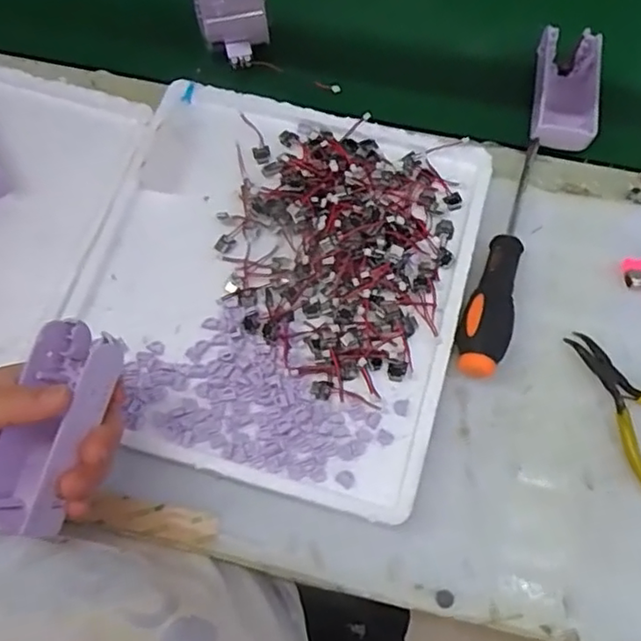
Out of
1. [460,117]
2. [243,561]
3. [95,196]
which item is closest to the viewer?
[243,561]

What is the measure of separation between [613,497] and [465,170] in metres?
0.245

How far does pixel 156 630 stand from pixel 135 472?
150mm

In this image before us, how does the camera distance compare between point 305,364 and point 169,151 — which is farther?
point 169,151

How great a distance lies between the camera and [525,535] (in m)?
0.388

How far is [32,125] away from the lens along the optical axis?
48.9 centimetres

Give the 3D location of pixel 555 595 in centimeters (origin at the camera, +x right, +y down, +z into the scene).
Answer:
(14.1, 16.5, 37.5)

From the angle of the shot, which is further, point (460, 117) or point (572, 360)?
point (460, 117)

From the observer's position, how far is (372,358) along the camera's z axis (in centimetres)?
40.8

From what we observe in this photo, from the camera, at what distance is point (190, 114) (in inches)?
18.68

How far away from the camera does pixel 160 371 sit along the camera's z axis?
0.411 metres

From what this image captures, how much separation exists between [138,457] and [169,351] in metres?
0.071

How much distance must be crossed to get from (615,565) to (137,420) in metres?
0.310

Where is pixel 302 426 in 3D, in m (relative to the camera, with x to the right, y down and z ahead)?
(-0.011, 0.067, 0.397)

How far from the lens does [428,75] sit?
1.680ft

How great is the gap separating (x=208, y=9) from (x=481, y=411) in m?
0.373

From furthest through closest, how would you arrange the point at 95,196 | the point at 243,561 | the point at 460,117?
the point at 460,117
the point at 95,196
the point at 243,561

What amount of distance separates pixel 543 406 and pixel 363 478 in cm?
13.1

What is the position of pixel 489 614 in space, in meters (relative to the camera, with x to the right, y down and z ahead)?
(0.102, 0.177, 0.377)

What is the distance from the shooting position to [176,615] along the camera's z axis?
0.273 meters

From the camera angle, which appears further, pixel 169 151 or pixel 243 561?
pixel 169 151

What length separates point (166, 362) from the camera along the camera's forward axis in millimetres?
413

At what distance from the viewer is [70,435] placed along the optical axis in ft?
1.038
